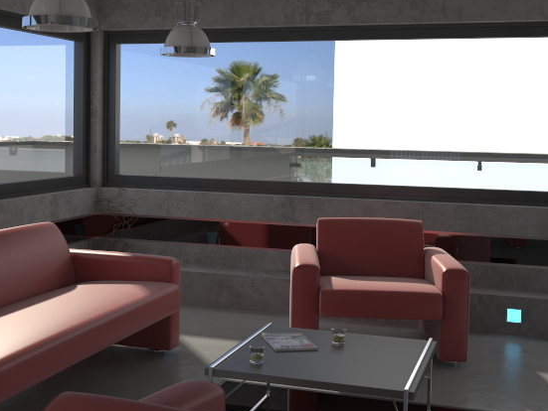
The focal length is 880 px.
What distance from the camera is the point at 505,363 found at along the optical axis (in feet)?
20.1

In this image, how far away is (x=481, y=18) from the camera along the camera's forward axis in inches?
284

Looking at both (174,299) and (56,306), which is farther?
(174,299)

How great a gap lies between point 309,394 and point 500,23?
145 inches

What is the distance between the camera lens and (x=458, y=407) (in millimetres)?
5156

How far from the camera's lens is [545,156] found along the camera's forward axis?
7.36m

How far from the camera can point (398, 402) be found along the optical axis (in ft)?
17.1

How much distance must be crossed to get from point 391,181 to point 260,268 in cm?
140

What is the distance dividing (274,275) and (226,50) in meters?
2.12

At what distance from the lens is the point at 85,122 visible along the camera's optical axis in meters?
8.22

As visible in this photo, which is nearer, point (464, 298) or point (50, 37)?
point (464, 298)

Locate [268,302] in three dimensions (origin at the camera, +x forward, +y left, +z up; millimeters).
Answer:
(7525, 54, -821)

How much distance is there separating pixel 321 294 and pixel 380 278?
70 cm

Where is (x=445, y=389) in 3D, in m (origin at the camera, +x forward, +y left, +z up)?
(5.49, -1.04, -1.12)

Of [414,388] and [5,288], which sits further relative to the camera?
[5,288]

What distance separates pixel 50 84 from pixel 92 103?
645 millimetres

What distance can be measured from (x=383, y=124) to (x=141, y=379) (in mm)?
3360

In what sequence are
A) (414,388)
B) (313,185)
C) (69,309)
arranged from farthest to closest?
(313,185) > (69,309) > (414,388)

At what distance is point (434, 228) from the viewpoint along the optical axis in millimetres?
7474

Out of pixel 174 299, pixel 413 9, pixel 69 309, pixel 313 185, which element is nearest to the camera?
pixel 69 309

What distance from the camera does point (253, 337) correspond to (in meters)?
4.86

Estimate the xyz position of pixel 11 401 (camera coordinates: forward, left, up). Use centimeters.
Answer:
(497, 149, -112)

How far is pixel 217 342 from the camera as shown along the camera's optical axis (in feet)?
21.2
